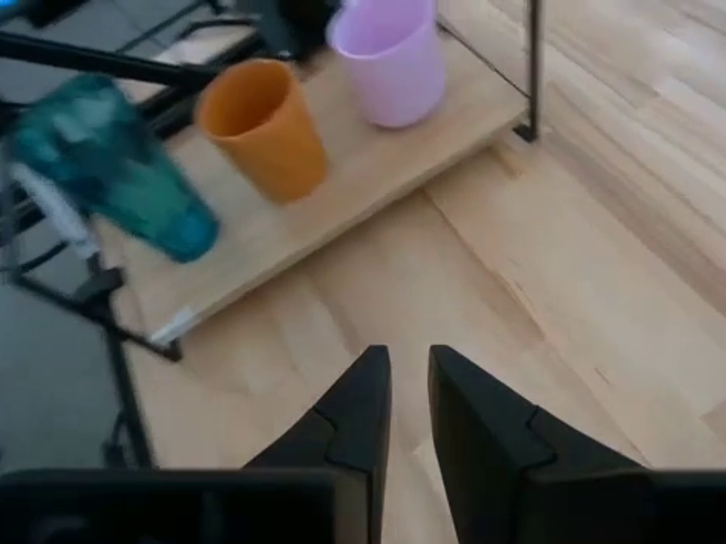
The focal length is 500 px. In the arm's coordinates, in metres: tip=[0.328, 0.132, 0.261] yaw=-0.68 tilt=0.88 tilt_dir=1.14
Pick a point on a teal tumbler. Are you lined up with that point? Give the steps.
Teal tumbler: at (85, 140)
Spot straight below the gripper: (497, 484)
Error right in the image: about -0.243 m
Error up in the image: about 0.210 m
Image right, in the arm's axes = (cos(yaw), sin(yaw)) = (cos(-0.68), sin(-0.68)) = (0.778, -0.629)
Image up, in the arm's axes = (-sin(yaw), cos(yaw)) = (0.629, 0.778)
Move = error right * image right + error up * image up = -0.243 * (0.778, -0.629) + 0.210 * (0.629, 0.778) = (-0.057, 0.316) m
Goal = tip + move = (0.328, 0.132) + (-0.057, 0.316) = (0.271, 0.448) m
Distance to move = sqrt((-0.057)^2 + 0.316^2) = 0.321 m
Lined up (within 0.02 m)? 0.321 >= 0.02, so no
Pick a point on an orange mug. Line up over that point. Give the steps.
Orange mug: at (251, 91)
Spot straight below the gripper: (497, 484)
Error right in the image: about -0.170 m
Error up in the image: about 0.318 m
Image right, in the arm's axes = (cos(yaw), sin(yaw)) = (cos(-0.68), sin(-0.68)) = (0.778, -0.629)
Image up, in the arm's axes = (-sin(yaw), cos(yaw)) = (0.629, 0.778)
Move = error right * image right + error up * image up = -0.170 * (0.778, -0.629) + 0.318 * (0.629, 0.778) = (0.068, 0.354) m
Goal = tip + move = (0.328, 0.132) + (0.068, 0.354) = (0.396, 0.486) m
Distance to move = sqrt(0.068^2 + 0.354^2) = 0.360 m
Lined up to begin with (within 0.02 m)? 0.360 >= 0.02, so no
